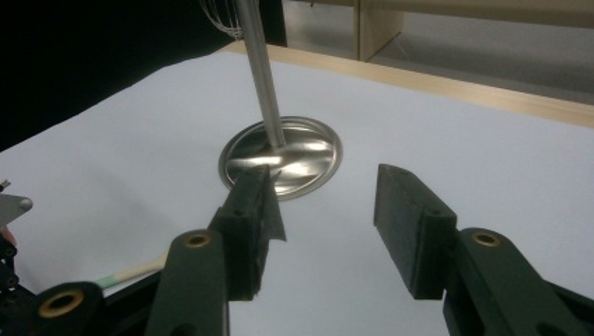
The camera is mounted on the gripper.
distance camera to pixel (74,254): 11.5in
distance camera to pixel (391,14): 72.9in
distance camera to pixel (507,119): 14.0in
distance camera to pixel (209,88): 19.1in
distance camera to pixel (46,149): 16.6in
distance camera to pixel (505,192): 11.1in
